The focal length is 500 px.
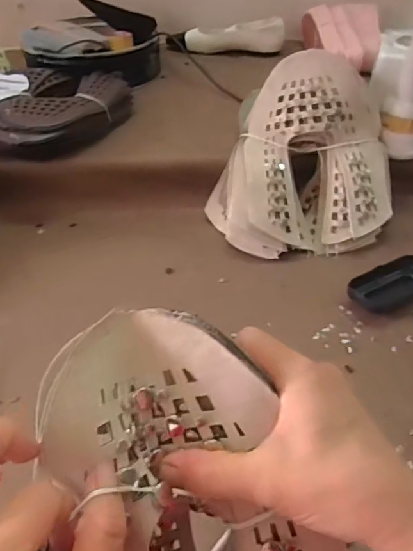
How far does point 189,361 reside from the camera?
0.26 metres

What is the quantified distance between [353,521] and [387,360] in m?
0.33

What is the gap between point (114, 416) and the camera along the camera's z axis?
24.8 cm

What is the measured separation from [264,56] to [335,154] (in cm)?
44.6

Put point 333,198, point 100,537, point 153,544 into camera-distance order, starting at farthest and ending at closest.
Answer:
point 333,198, point 153,544, point 100,537

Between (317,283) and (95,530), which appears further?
(317,283)

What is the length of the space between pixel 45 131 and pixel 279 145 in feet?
1.05

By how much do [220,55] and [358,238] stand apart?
1.865 feet

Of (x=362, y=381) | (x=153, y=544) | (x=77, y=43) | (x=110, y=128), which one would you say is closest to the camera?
(x=153, y=544)

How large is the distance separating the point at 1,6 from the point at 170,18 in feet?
1.29

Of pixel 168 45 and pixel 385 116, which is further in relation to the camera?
pixel 168 45

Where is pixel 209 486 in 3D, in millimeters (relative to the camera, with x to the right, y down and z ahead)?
(1, 104, 252)

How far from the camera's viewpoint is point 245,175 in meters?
0.65

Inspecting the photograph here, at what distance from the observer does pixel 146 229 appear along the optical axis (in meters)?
0.71

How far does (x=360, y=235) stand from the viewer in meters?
0.65

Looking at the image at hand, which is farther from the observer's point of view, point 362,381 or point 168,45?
point 168,45

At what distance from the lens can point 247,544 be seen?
28.1 centimetres

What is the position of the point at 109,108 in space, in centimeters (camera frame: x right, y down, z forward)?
(-15.1, -25.9, 76.1)

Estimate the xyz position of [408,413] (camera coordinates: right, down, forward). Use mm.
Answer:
(195, 133, 495)

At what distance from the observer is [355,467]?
0.24 m

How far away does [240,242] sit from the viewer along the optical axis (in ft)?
2.18

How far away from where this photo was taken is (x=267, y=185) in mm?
649

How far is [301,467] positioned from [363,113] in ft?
1.80
